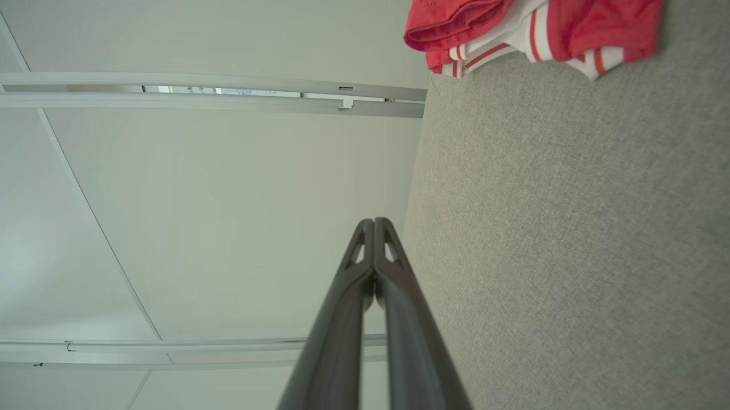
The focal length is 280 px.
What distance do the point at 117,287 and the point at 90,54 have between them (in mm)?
822

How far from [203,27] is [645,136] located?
0.79 meters

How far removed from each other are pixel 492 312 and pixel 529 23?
0.690ft

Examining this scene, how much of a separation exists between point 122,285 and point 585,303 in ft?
4.45

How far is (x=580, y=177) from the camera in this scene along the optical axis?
0.15m

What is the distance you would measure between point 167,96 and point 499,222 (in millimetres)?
802

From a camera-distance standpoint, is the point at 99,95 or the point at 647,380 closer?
the point at 647,380

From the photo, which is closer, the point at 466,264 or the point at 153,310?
the point at 466,264

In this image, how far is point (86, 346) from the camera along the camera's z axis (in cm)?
116.6

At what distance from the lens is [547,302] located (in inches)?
7.04

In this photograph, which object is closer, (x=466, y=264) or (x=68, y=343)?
(x=466, y=264)

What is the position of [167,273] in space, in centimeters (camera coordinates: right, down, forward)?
(-71.2, 25.7, 100.6)

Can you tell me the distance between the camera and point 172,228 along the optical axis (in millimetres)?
904

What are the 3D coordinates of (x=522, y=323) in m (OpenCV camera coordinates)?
(0.115, 0.087, 0.201)

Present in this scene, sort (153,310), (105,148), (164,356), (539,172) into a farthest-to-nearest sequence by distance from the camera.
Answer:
(164,356)
(153,310)
(105,148)
(539,172)

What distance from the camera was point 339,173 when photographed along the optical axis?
840mm

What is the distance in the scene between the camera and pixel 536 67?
184 millimetres

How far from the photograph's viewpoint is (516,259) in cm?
20.5

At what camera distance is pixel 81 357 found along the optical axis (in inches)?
46.61

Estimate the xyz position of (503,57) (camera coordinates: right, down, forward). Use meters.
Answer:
(0.110, -0.114, 0.218)

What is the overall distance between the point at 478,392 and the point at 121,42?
3.071ft

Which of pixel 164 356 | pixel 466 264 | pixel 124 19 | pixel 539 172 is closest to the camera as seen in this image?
pixel 539 172

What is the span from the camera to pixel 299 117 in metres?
0.75
